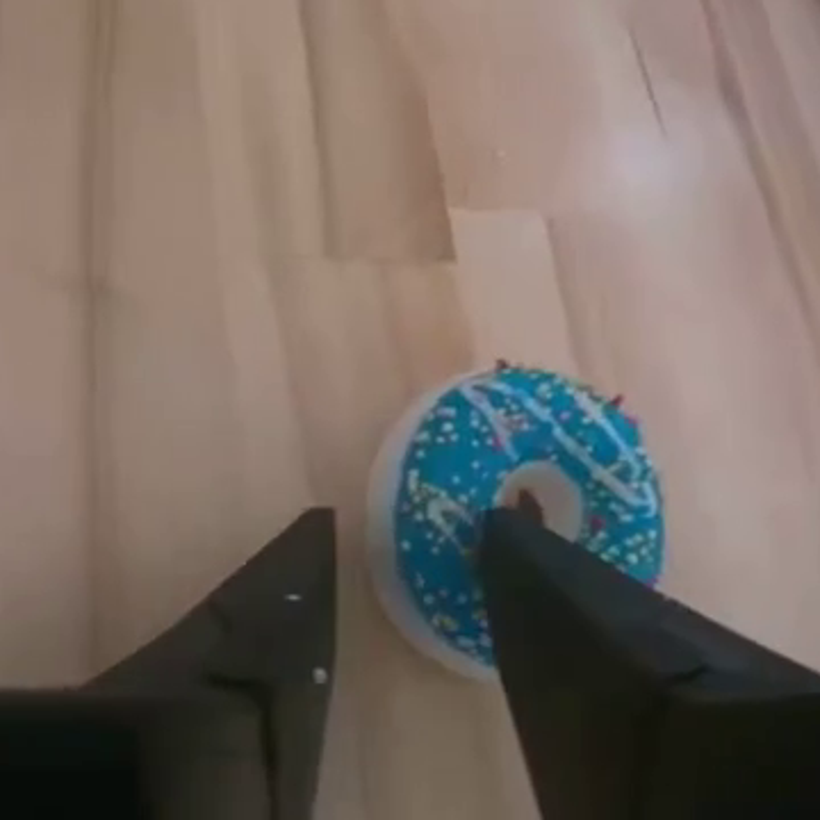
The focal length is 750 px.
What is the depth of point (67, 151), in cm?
12.5
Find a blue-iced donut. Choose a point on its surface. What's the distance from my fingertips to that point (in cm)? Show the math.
Where the fingertips would meet: at (425, 541), depth ~ 10.9 cm
Blue-iced donut: at (509, 440), depth ~ 10.9 cm
Forward = object depth - fingertip depth = 10.9 - 10.9 = 0.0 cm
Right of the fingertips ~ 1.2 cm
Down from the fingertips ~ -1.5 cm
Distance = sqrt(forward**2 + right**2 + down**2) = sqrt(0.0**2 + 1.2**2 + (-1.5)**2) = 1.9 cm
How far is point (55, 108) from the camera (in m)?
0.126
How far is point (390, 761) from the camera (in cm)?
11.4
